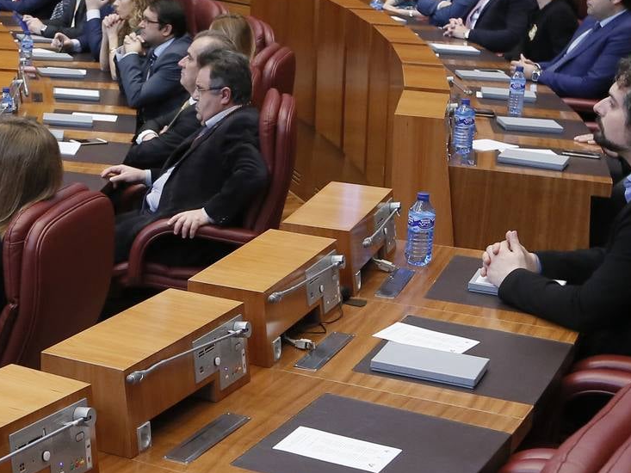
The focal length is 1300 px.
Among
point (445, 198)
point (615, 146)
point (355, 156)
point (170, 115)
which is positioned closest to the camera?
point (615, 146)

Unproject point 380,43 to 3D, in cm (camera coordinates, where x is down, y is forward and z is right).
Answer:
(-90, 613, 31)

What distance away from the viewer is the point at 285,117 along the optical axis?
13.9ft

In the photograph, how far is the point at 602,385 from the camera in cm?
290

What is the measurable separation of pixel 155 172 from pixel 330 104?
106 inches

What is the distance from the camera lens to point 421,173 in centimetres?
425

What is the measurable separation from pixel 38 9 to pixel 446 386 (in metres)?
6.46

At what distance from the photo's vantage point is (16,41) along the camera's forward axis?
22.2ft

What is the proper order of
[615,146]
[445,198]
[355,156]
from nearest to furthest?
[615,146] → [445,198] → [355,156]

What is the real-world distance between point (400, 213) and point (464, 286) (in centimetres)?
85

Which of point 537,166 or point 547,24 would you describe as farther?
point 547,24

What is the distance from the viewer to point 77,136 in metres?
4.93

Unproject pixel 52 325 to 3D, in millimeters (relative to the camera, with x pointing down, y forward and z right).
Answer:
(223, 3244, -659)

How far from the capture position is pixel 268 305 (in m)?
2.69

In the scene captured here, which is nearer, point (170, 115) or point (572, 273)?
point (572, 273)

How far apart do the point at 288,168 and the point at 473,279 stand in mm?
1118

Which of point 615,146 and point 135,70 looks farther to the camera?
point 135,70

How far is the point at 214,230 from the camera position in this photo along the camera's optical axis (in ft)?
13.7

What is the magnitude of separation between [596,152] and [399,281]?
150 centimetres

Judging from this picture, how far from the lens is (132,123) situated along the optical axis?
530cm

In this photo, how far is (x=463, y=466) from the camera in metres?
2.30

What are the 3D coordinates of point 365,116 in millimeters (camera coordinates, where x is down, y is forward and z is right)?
(-596, 6501, 248)

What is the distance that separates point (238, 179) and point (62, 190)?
78cm
